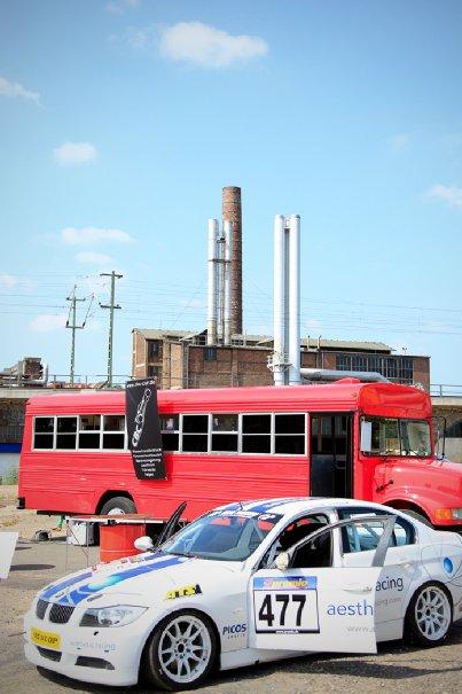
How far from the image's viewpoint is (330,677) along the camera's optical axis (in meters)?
7.66

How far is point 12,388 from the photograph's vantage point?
63.2 metres

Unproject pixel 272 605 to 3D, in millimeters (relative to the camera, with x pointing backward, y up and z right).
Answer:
(-7675, -2263, 364)

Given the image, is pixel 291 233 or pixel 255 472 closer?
pixel 255 472

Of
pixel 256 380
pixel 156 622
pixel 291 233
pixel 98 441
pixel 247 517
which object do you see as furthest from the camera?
pixel 256 380

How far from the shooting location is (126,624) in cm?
706

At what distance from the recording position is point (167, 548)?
345 inches

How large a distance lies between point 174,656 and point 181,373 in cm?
6723

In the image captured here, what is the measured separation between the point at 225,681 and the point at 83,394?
39.9 ft

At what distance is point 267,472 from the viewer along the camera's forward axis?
51.4 feet

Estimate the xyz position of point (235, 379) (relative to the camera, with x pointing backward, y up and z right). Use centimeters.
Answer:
(-7554, -280, 41)

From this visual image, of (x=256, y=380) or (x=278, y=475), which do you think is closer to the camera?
(x=278, y=475)

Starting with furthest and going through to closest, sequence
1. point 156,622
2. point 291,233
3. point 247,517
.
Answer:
point 291,233
point 247,517
point 156,622

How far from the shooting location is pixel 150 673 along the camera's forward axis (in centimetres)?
709

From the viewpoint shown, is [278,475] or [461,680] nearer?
[461,680]

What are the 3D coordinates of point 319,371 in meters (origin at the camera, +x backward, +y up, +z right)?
(-55.48, -1.55, 5.67)

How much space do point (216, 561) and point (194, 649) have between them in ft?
3.01

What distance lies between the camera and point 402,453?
1482 centimetres

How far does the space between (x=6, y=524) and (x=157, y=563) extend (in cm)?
1454

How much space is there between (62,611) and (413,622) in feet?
11.3

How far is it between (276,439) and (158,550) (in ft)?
22.8

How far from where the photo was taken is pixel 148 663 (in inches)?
279

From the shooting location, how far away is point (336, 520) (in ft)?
28.5
